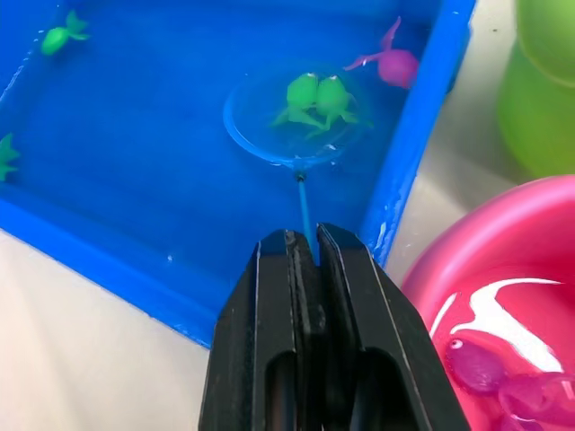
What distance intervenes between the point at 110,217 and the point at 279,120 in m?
0.113

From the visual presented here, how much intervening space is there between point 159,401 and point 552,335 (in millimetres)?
189

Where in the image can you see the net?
(292, 121)

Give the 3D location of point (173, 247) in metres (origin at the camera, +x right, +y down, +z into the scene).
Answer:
(-0.061, 0.018, 0.186)

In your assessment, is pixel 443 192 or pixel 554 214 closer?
pixel 554 214

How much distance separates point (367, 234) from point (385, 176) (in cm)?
2.0

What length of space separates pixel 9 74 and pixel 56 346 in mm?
189

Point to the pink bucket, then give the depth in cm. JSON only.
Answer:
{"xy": [485, 295], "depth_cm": 14.9}

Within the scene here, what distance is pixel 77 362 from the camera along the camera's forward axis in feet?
0.670

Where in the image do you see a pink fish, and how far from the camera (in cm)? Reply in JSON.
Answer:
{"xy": [392, 63], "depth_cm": 17.3}

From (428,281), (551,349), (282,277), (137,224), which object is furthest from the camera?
(137,224)

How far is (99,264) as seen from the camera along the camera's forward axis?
121mm

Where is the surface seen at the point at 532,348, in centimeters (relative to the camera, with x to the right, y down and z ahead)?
(9.8, 5.5, 14.0)

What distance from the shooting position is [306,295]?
6.6cm

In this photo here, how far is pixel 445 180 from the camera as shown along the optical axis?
180mm

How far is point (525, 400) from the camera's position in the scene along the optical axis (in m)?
0.130

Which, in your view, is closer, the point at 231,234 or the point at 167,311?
the point at 167,311

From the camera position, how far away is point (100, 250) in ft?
0.404

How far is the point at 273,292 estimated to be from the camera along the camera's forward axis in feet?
0.209

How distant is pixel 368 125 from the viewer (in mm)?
175
